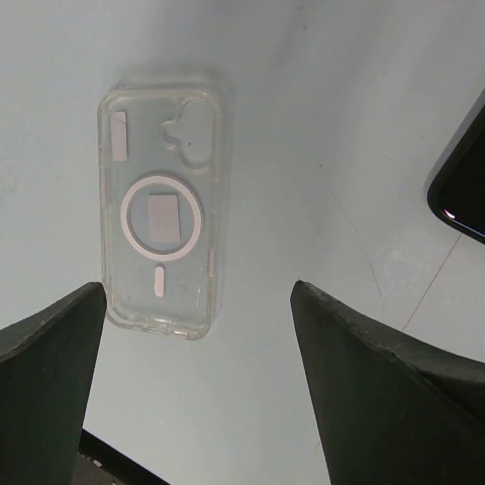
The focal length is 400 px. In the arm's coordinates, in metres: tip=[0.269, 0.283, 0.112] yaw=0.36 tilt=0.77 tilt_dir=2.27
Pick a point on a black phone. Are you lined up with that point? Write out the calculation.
Black phone: pixel (473, 196)
Going straight down, the gripper lands at: (244, 240)
Error right in the picture ~ 0.116 m
Error up in the picture ~ 0.029 m
Picture right, in the arm's axes = (cos(yaw), sin(yaw)) = (cos(0.36), sin(0.36)) = (0.936, 0.352)
Picture up, in the arm's axes = (-sin(yaw), cos(yaw)) = (-0.352, 0.936)
Move = error right * picture right + error up * picture up = 0.116 * (0.936, 0.352) + 0.029 * (-0.352, 0.936) = (0.098, 0.068) m
New position = tip + move = (0.269, 0.283) + (0.098, 0.068) = (0.367, 0.351) m
Distance to move = sqrt(0.098**2 + 0.068**2) = 0.119 m
Lined up (within 0.02 m)? 0.119 >= 0.02, so no
